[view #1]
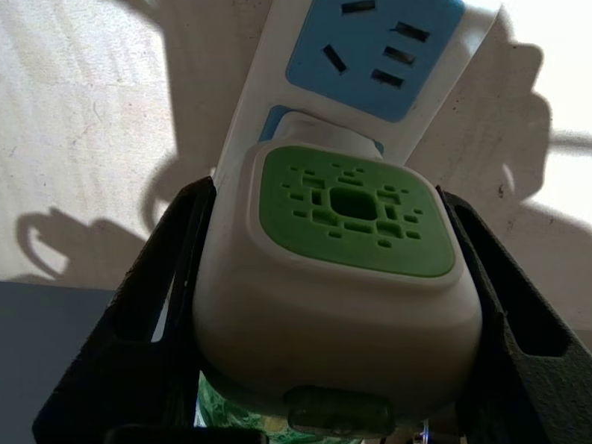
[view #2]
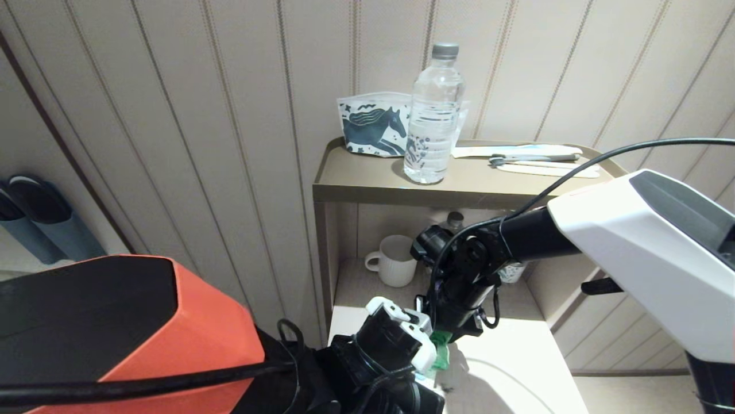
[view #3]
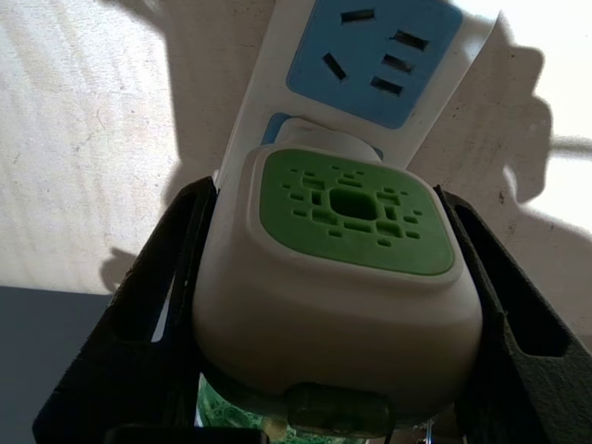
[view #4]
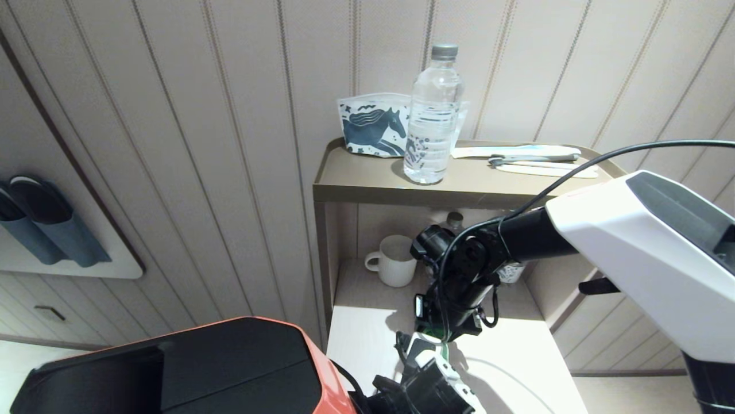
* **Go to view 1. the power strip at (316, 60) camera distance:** 11.8 cm
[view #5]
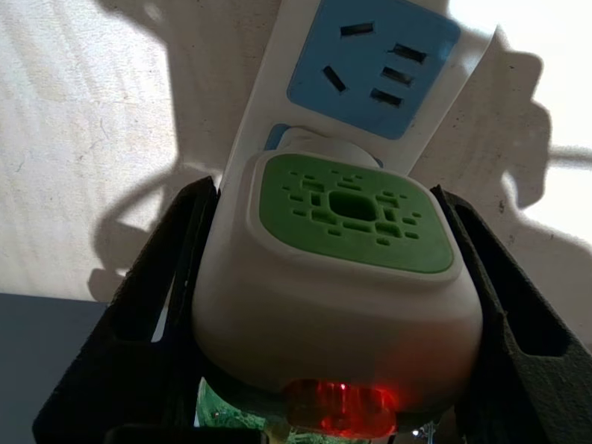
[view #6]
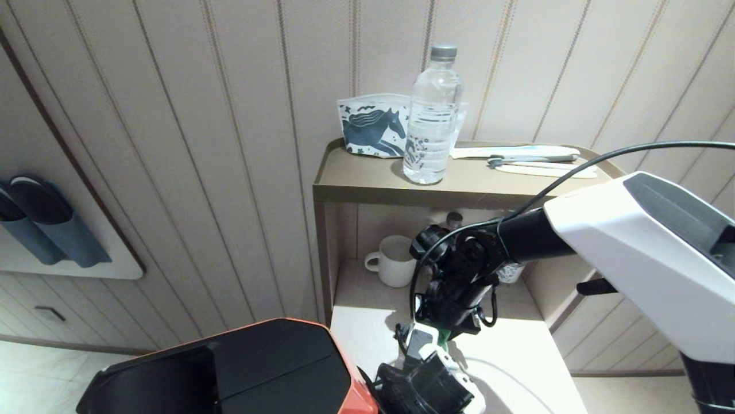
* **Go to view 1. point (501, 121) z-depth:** 15.8 cm
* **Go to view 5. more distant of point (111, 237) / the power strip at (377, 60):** point (111, 237)
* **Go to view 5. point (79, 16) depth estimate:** 15.1 cm
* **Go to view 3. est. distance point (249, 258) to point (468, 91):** 10.9 cm
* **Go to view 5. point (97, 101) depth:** 17.2 cm
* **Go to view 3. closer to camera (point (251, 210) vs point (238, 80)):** point (251, 210)
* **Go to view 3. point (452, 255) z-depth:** 8.4 cm
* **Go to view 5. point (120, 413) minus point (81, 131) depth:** -11.7 cm
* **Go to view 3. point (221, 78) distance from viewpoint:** 16.1 cm
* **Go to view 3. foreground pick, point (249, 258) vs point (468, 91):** point (249, 258)
